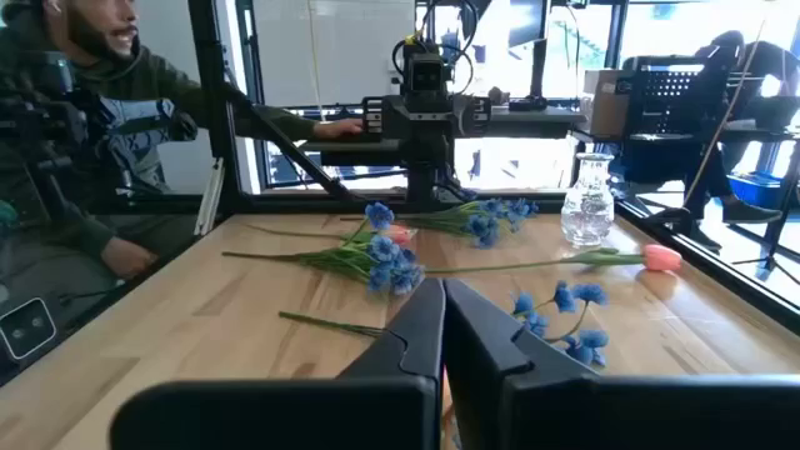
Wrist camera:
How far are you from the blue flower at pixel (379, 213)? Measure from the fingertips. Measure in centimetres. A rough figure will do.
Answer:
36
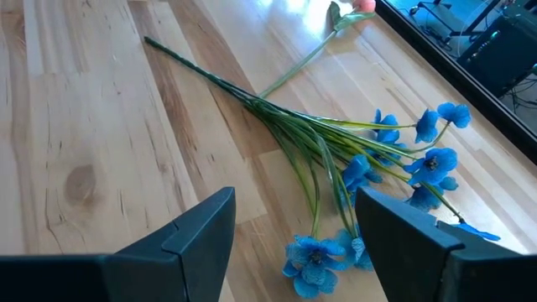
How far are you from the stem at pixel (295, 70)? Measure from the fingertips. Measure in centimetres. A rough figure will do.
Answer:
23
